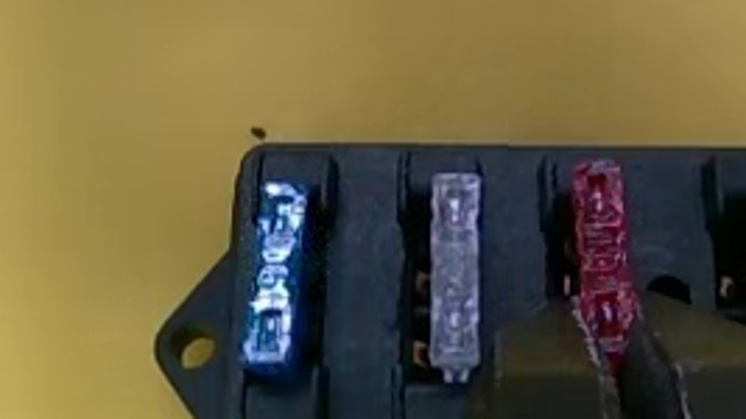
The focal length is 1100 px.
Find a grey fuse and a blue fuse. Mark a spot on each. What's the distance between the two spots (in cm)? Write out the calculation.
Grey fuse: at (456, 272), depth ≈ 11.5 cm
Blue fuse: at (278, 277), depth ≈ 11.3 cm
Difference in the image plane ≈ 1.8 cm
Depth difference = 11.5 - 11.3 = 0.2 cm
Total distance = sqrt(difference in the image plane^2 + depth difference^2) = sqrt(1.8^2 + 0.2^2) = 1.8 cm
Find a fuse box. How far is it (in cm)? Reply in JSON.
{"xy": [671, 222], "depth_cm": 12.2}
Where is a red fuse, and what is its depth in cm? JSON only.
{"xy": [593, 233], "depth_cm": 10.8}
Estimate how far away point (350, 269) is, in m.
0.12
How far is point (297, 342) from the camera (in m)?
0.11
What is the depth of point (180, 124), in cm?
14.3
